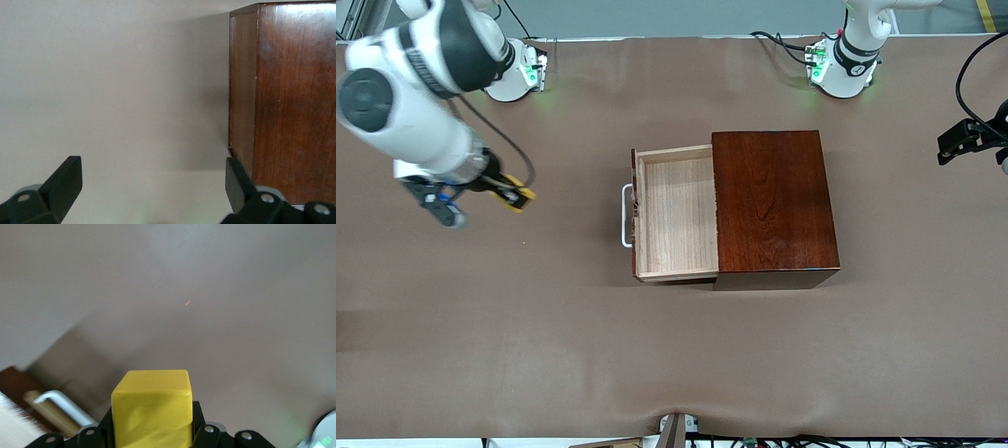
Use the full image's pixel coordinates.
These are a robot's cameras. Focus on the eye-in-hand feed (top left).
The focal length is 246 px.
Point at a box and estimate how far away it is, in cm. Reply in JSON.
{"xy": [303, 99], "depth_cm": 38.4}
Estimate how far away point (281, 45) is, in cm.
37.0
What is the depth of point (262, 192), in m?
0.125
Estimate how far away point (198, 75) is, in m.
0.606
